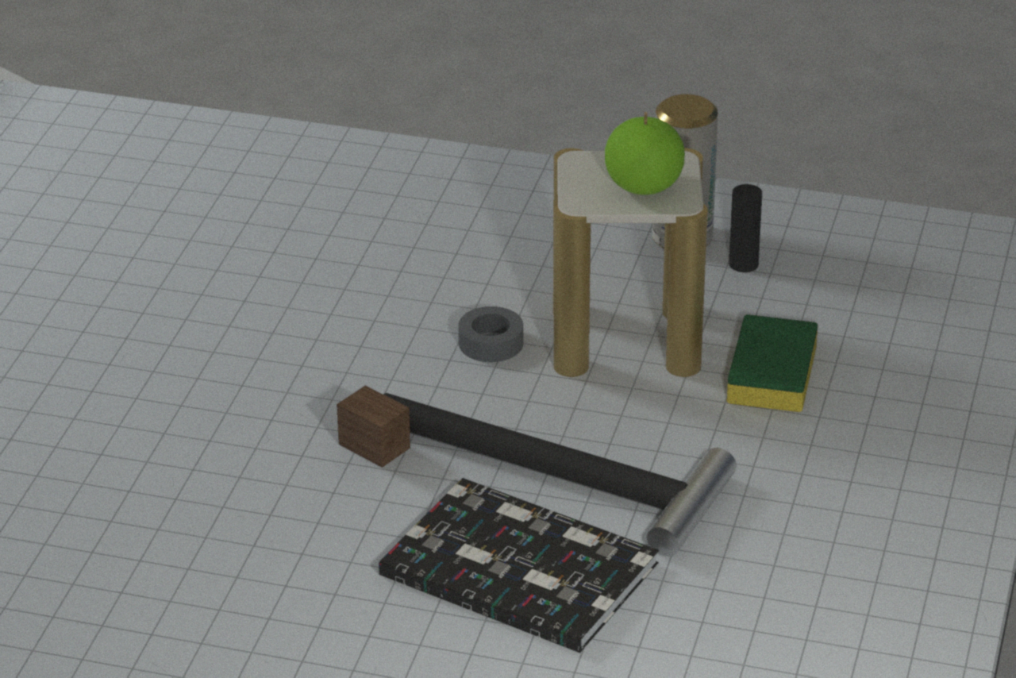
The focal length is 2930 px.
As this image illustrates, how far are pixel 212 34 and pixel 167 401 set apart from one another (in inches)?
85.94

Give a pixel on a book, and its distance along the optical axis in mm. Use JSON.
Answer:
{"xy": [520, 564], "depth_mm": 2185}

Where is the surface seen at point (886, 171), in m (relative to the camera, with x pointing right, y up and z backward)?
(0.536, 0.238, -4.156)

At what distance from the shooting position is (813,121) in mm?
4268

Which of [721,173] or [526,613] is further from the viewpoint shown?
[721,173]

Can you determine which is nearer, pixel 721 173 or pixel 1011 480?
pixel 1011 480

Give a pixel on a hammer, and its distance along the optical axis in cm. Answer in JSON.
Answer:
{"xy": [588, 469], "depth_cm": 226.4}

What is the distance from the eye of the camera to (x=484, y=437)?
7.538ft

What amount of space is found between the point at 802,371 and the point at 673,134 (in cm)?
22.1

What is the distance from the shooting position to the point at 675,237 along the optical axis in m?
2.327

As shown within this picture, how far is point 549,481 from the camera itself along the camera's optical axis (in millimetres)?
2287

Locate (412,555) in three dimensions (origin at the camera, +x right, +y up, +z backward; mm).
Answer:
(-72, -162, -2194)

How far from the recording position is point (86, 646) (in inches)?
83.88

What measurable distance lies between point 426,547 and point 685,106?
0.504 m

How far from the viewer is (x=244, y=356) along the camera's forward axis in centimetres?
242.6

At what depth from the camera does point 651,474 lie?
2.252 m

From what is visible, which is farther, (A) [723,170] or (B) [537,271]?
(A) [723,170]

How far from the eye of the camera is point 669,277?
2355 millimetres

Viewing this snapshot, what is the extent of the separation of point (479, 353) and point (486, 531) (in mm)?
239
